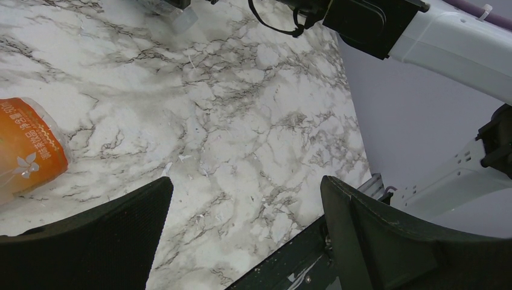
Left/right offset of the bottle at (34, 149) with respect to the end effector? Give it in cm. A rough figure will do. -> About 14 centimetres left, I think.
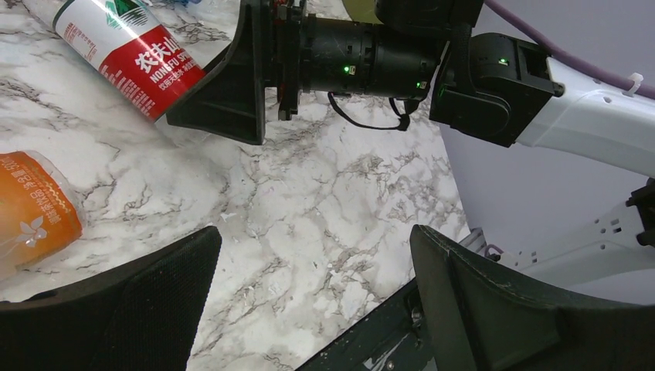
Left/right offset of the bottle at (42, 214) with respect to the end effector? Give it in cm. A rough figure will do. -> About 15 centimetres left, I think.
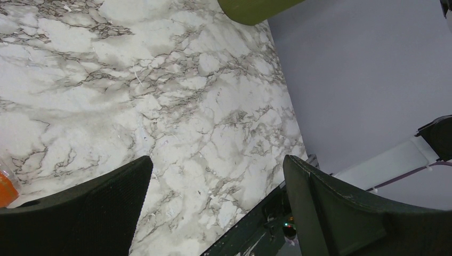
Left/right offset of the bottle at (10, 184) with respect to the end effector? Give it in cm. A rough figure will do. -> About 17 centimetres left, I think.
